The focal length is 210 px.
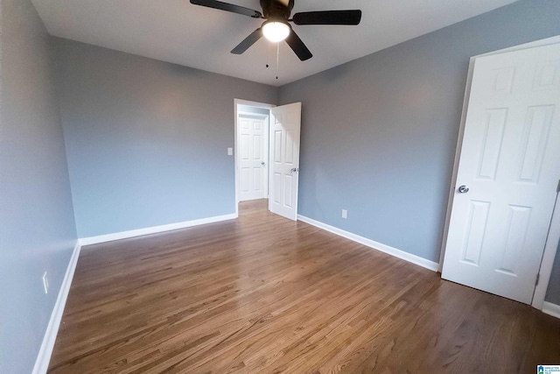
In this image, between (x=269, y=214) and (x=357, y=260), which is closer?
(x=357, y=260)

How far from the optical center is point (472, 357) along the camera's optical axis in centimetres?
136

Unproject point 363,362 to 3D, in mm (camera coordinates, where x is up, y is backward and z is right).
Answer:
(-1087, -1314, 519)

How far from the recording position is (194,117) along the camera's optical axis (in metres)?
3.39

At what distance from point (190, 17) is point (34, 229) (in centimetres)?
214

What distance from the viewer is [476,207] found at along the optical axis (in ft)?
6.59

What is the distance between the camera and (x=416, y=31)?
221cm

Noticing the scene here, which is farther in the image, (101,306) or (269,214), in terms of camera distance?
(269,214)

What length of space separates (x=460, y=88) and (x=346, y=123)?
1.29 metres

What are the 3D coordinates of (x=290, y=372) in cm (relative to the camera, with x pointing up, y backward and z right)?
(-108, -123, 6)

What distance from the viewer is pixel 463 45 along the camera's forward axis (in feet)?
6.63

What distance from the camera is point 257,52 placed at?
2703 mm

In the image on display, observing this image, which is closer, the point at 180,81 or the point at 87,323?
the point at 87,323

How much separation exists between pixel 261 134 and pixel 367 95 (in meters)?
3.22

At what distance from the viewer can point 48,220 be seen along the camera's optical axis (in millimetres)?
1677

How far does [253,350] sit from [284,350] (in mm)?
204

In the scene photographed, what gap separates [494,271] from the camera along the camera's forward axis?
6.40 ft

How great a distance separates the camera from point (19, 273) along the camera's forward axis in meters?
1.12

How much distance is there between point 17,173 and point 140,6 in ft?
5.53

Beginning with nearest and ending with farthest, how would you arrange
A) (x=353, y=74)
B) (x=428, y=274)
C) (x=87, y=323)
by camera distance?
(x=87, y=323)
(x=428, y=274)
(x=353, y=74)

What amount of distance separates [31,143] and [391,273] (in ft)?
10.8

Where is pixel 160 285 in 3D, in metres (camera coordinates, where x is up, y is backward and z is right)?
(-0.94, -2.00, -1.13)

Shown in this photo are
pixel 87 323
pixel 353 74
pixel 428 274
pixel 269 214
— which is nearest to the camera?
pixel 87 323
